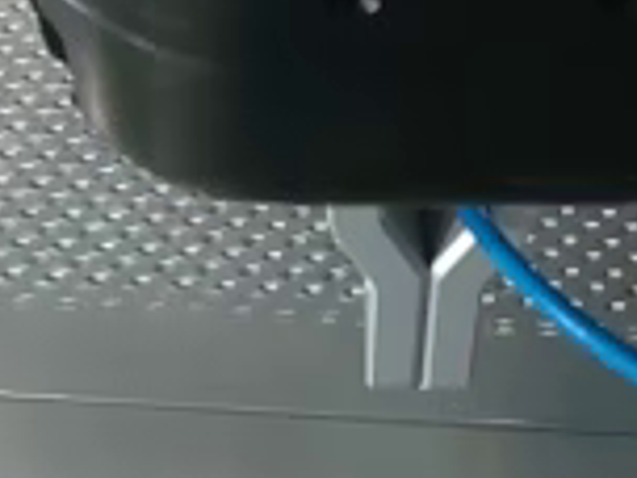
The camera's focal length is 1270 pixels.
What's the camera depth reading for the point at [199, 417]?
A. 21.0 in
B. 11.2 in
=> A
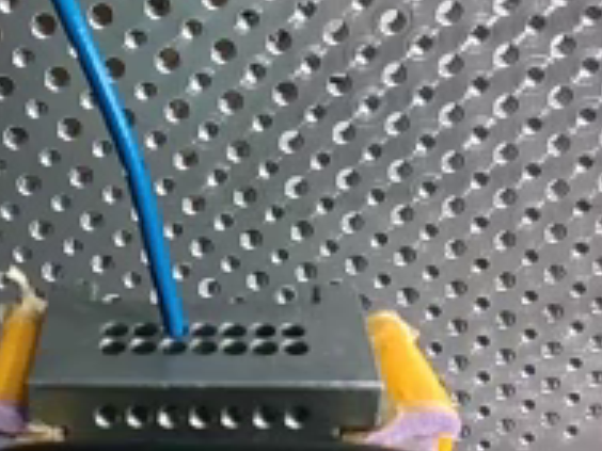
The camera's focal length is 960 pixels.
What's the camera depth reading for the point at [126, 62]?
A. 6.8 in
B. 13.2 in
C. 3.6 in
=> B
